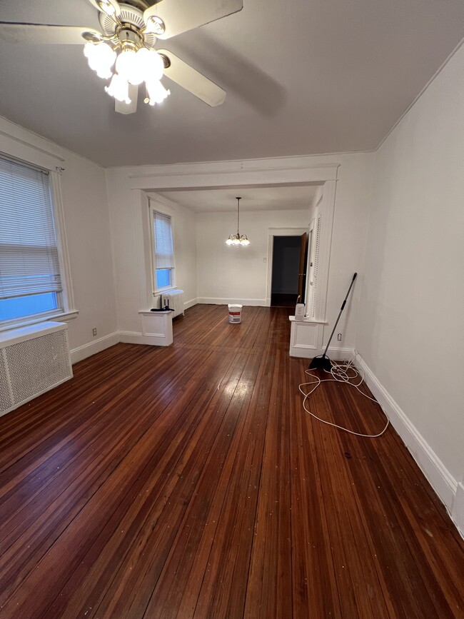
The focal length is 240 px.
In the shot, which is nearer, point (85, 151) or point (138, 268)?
point (85, 151)

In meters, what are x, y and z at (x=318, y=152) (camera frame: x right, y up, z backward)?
(1.04, 1.91, -2.89)

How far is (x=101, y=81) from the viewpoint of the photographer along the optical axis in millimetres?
1741

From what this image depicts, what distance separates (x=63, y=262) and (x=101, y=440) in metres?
2.21

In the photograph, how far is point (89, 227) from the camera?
130 inches

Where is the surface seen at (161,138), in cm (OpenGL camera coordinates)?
(-76, 185, -258)

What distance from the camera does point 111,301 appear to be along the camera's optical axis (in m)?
3.76

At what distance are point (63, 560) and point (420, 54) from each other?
3392 millimetres

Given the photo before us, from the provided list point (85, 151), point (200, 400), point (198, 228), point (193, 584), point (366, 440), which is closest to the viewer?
point (193, 584)

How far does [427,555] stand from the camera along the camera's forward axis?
1.11 meters

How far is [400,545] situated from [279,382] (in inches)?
63.3

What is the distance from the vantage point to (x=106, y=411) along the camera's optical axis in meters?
2.18

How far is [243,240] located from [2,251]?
4.53m

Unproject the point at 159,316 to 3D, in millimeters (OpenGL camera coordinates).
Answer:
(-1148, -113, -3770)

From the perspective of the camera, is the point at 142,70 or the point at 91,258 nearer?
the point at 142,70

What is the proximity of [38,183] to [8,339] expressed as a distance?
5.82 ft

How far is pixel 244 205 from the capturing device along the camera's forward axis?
19.2ft

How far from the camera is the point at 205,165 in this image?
128 inches

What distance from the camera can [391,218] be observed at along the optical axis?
2.25 meters

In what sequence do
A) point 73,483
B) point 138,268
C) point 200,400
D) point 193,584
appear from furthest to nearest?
point 138,268, point 200,400, point 73,483, point 193,584

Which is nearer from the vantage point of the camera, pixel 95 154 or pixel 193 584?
pixel 193 584

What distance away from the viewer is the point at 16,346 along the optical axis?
7.07ft

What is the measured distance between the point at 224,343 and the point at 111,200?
111 inches
